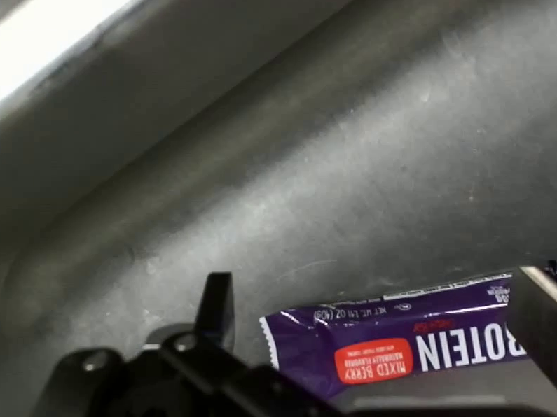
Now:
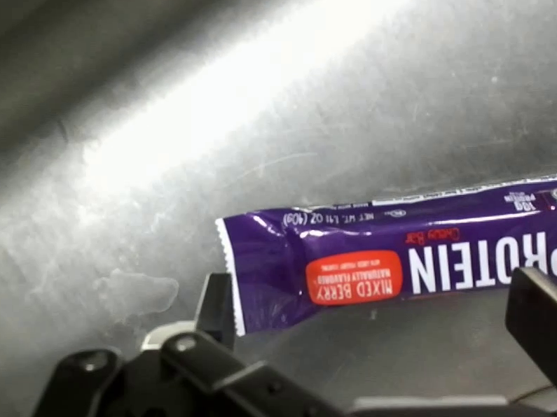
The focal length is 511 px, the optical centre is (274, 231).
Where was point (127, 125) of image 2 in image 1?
[182, 244]
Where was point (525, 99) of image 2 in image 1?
[496, 212]
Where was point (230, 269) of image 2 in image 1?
[274, 358]
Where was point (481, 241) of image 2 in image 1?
[472, 327]
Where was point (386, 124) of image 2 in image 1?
[389, 235]
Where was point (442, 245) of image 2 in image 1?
[442, 332]
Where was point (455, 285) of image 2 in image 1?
[455, 363]
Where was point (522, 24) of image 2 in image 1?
[488, 157]
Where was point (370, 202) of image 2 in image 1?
[382, 297]
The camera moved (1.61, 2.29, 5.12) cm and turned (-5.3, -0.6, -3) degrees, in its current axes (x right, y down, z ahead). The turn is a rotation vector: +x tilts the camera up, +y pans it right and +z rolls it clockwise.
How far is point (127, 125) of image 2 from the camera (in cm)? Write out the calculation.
Same point in image 1: (182, 244)
Lens distortion: small
Without the rotation = (182, 244) rotated by (5.3, 0.6, 3) degrees = (188, 192)
Parallax in y = 192 - 125 = 67 px
Pixels from centre = 192 - 231 = -39 px
Depth = (focal length * move down - pixels from centre * move ahead) / parallax = (511 * 2.29 - (-39) * 5.12) / 67 = (1170.19 - (-199.68)) / 67 = 1369.87 / 67 = 20.4 cm
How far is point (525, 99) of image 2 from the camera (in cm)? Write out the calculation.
Same point in image 1: (496, 212)
Lens distortion: small
Without the rotation = (496, 212) rotated by (5.3, 0.6, 3) degrees = (506, 176)
Parallax in y = 176 - 99 = 77 px
Pixels from centre = 176 - 231 = -55 px
Depth = (focal length * move down - pixels from centre * move ahead) / parallax = (511 * 2.29 - (-55) * 5.12) / 77 = (1170.19 - (-281.6)) / 77 = 1451.79 / 77 = 18.9 cm
